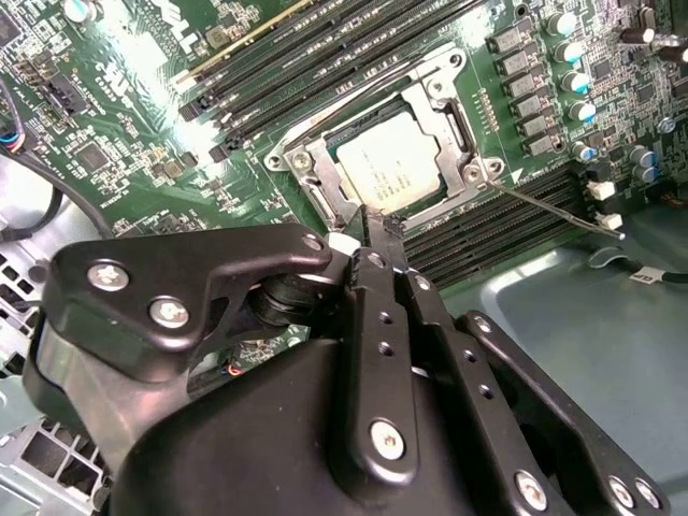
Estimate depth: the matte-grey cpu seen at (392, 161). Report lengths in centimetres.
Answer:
20.1 centimetres
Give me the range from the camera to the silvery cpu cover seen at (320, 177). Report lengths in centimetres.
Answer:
20.4 centimetres
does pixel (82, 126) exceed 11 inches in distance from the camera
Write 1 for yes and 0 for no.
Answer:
0
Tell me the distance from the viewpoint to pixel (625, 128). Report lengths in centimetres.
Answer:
20.6 centimetres
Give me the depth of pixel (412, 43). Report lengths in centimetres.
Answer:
18.1 centimetres
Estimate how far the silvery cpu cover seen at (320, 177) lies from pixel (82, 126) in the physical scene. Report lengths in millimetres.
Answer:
112 millimetres
